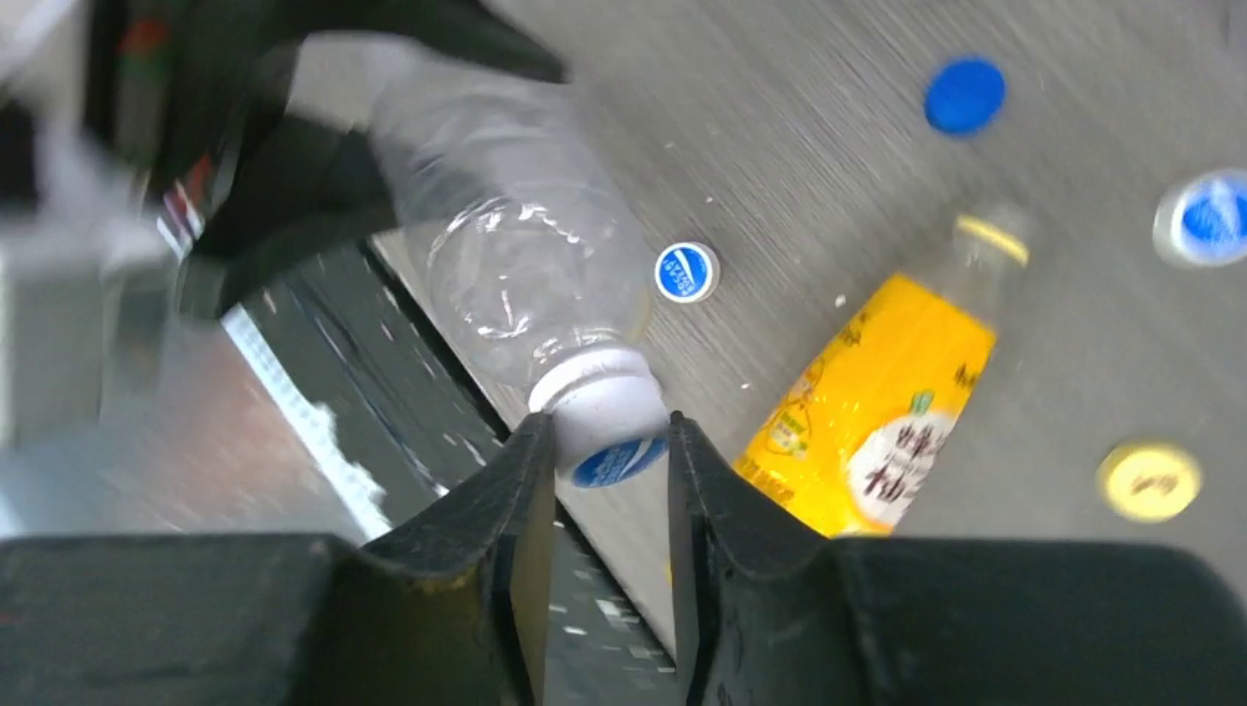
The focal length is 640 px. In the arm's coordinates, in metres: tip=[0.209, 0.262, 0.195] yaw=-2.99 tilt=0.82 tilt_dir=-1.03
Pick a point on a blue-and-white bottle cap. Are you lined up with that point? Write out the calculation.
Blue-and-white bottle cap: at (685, 271)
Going straight down, the gripper lands at: (613, 426)
Offset right in the picture ≈ -0.033 m (as if seen from straight overhead; perspective puts the point's pixel right of the landing spot)
Offset up in the picture ≈ 0.035 m
Picture right, in the arm's axes = (cos(yaw), sin(yaw)) = (cos(-2.99), sin(-2.99)) = (-0.989, -0.151)
Picture up, in the arm's axes = (-sin(yaw), cos(yaw)) = (0.151, -0.989)
Move = offset right * picture right + offset up * picture up = -0.033 * (-0.989, -0.151) + 0.035 * (0.151, -0.989) = (0.038, -0.030) m
Goal = tip + move = (0.209, 0.262) + (0.038, -0.030) = (0.247, 0.232) m
Distance to move = sqrt(0.038^2 + (-0.030)^2) = 0.048 m
Lined up (within 0.02 m)? 0.048 >= 0.02, so no
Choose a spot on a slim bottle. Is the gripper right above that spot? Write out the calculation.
Slim bottle: at (837, 456)
Going straight down, the gripper lands at: (613, 426)
Offset right in the picture ≈ 0.044 m
Offset up in the picture ≈ -0.038 m
Picture right, in the arm's axes = (cos(yaw), sin(yaw)) = (cos(-2.99), sin(-2.99)) = (-0.989, -0.151)
Picture up, in the arm's axes = (-sin(yaw), cos(yaw)) = (0.151, -0.989)
Move = offset right * picture right + offset up * picture up = 0.044 * (-0.989, -0.151) + (-0.038) * (0.151, -0.989) = (-0.049, 0.031) m
Goal = tip + move = (0.209, 0.262) + (-0.049, 0.031) = (0.160, 0.293) m
Distance to move = sqrt((-0.049)^2 + 0.031^2) = 0.058 m
Lined up (within 0.02 m)? 0.058 >= 0.02, so no
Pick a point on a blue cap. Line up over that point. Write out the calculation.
Blue cap: at (968, 84)
Going straight down, the gripper lands at: (613, 426)
Offset right in the picture ≈ 0.085 m
Offset up in the picture ≈ 0.113 m
Picture right, in the arm's axes = (cos(yaw), sin(yaw)) = (cos(-2.99), sin(-2.99)) = (-0.989, -0.151)
Picture up, in the arm's axes = (-sin(yaw), cos(yaw)) = (0.151, -0.989)
Move = offset right * picture right + offset up * picture up = 0.085 * (-0.989, -0.151) + 0.113 * (0.151, -0.989) = (-0.067, -0.125) m
Goal = tip + move = (0.209, 0.262) + (-0.067, -0.125) = (0.142, 0.137) m
Distance to move = sqrt((-0.067)^2 + (-0.125)^2) = 0.142 m
Lined up already (within 0.02 m)? 0.142 >= 0.02, so no
